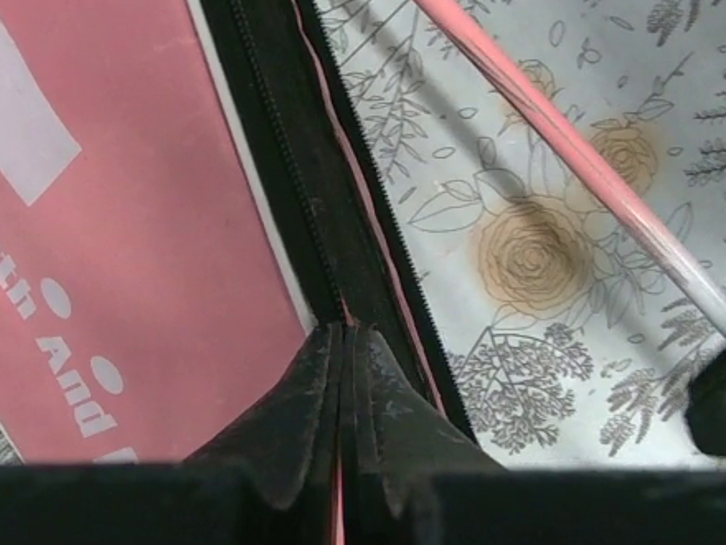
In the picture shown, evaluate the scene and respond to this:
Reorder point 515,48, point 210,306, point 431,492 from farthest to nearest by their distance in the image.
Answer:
point 515,48 > point 210,306 > point 431,492

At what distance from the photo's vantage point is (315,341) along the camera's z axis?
13.3 centimetres

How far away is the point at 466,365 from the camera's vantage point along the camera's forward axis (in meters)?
0.249

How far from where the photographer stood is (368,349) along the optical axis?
12.8 centimetres

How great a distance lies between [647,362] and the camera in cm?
24.8

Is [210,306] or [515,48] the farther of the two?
[515,48]

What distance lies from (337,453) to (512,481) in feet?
0.207

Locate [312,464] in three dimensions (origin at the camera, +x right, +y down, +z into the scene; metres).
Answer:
(-0.006, 0.021, 0.079)

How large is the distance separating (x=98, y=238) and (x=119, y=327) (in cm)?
2.6

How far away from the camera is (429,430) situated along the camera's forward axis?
0.091m

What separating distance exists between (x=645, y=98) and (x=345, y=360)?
16.9 centimetres

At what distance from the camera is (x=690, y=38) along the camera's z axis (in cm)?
23.5

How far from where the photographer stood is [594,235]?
24.3cm

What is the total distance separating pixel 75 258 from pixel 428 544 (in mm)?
188

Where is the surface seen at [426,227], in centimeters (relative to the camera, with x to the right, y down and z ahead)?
(2.2, -1.6, 24.3)

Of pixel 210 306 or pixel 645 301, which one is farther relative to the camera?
pixel 645 301

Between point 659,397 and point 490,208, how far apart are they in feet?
0.294

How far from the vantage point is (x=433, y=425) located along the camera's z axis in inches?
3.67

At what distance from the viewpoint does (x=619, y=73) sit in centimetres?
23.6

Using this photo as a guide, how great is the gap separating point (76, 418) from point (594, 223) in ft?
0.586

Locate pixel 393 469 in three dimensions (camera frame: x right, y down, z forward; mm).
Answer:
(3, 21, 77)

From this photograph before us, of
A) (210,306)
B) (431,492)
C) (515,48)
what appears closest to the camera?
(431,492)
